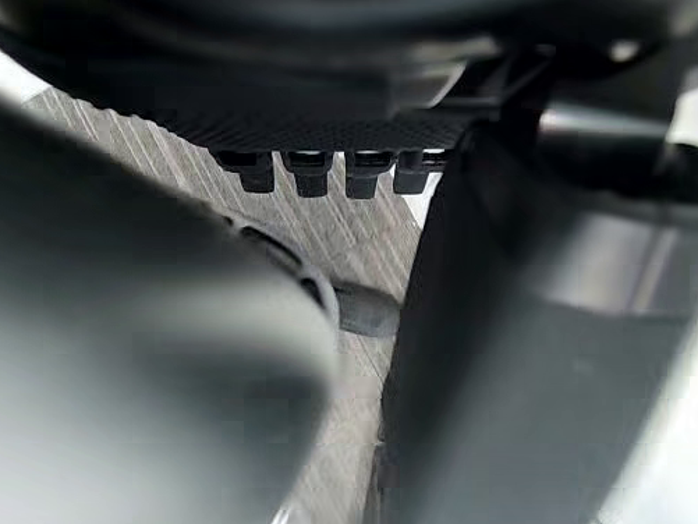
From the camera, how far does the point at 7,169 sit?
0.070 meters

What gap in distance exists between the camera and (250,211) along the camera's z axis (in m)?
0.593

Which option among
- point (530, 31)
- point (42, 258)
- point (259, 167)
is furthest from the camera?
point (259, 167)

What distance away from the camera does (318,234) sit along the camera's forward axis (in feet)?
1.935

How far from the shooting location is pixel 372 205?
588 millimetres

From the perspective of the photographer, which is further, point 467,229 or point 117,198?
point 117,198

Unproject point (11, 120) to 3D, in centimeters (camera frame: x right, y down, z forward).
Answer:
(-6.9, -2.9, 8.2)

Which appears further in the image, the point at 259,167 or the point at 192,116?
the point at 259,167

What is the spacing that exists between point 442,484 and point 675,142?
51mm

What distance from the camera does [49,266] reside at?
0.067 m

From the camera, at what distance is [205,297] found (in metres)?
0.089

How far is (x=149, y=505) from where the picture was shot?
6.6 centimetres

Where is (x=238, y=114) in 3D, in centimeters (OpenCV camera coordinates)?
(-1.7, -2.3, 6.3)

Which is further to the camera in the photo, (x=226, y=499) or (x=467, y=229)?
(x=226, y=499)

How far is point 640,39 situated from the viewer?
1.82 inches

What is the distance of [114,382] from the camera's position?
6.4cm

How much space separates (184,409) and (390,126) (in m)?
0.058

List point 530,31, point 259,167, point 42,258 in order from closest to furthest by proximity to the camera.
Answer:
point 530,31 → point 42,258 → point 259,167

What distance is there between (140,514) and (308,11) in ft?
0.248

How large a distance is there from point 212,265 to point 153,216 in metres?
0.016

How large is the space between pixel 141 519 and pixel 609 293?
73mm

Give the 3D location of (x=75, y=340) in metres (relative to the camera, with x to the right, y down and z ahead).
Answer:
(-0.042, 0.012, 0.062)

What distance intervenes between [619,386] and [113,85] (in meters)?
0.076
